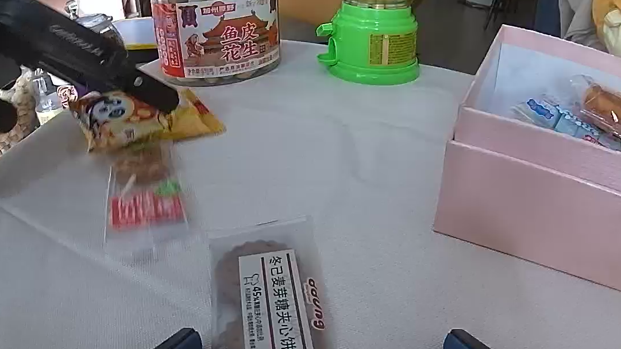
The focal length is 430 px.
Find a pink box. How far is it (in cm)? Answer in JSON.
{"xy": [597, 216], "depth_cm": 15.6}
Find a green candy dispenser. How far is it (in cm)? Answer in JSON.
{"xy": [375, 3], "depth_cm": 31.5}
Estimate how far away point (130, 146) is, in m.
0.27
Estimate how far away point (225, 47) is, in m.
0.33
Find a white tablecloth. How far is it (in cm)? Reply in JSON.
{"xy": [361, 170], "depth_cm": 24.4}
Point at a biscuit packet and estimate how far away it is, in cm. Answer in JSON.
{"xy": [272, 325], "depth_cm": 16.4}
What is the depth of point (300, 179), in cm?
23.8
